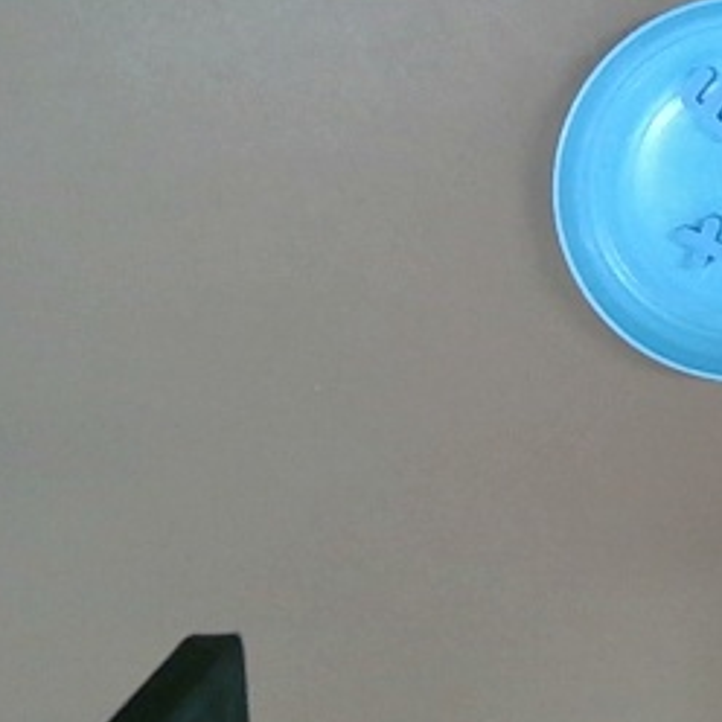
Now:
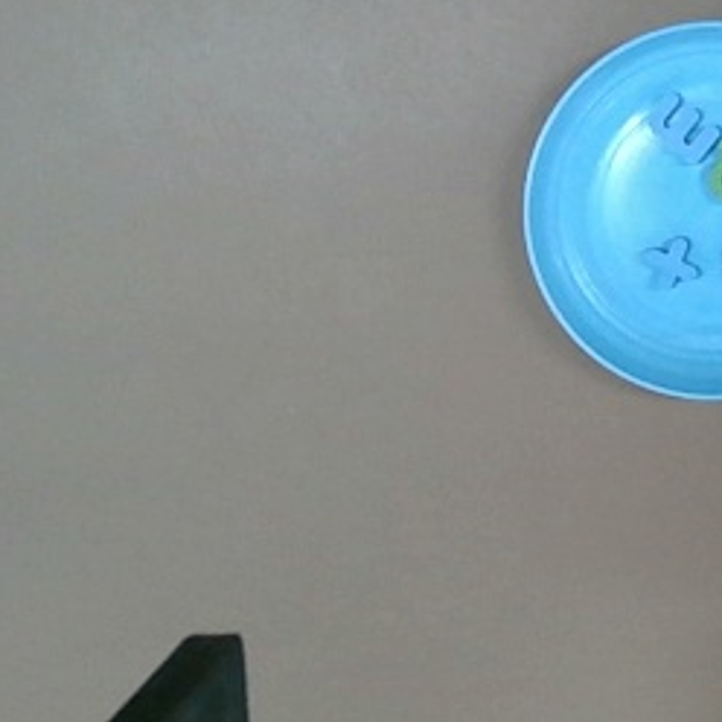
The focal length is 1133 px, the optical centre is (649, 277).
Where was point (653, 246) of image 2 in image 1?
[685, 224]
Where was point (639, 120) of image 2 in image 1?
[671, 95]
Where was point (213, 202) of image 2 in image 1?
[237, 178]
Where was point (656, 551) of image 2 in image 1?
[686, 531]
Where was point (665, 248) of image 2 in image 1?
[697, 227]
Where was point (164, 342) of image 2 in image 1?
[190, 319]
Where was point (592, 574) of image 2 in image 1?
[622, 554]
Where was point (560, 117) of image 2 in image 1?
[590, 93]
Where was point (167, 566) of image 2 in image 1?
[196, 541]
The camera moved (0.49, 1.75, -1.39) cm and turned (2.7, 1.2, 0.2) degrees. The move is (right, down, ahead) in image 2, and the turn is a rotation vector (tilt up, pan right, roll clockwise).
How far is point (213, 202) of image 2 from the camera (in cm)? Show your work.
Match in image 1: (237, 178)
Lens distortion: small
Without the rotation = (237, 178) rotated by (-2.7, -1.2, -0.2) degrees = (211, 233)
Parallax in y = 233 - 202 = 31 px
Pixels from centre = 233 - 277 = -44 px
Depth = (focal length * move down - pixels from centre * move ahead) / parallax = (1133 * 1.75 - (-44) * (-1.39)) / 31 = (1982.75 - 61.16) / 31 = 1921.59 / 31 = 62.0 cm
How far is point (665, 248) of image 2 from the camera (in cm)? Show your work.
Match in image 1: (697, 227)
Lens distortion: small
Without the rotation = (697, 227) rotated by (-2.7, -1.2, -0.2) degrees = (673, 280)
Parallax in y = 280 - 248 = 32 px
Pixels from centre = 280 - 277 = 3 px
Depth = (focal length * move down - pixels from centre * move ahead) / parallax = (1133 * 1.75 - 3 * (-1.39)) / 32 = (1982.75 - (-4.17)) / 32 = 1986.92 / 32 = 62.1 cm
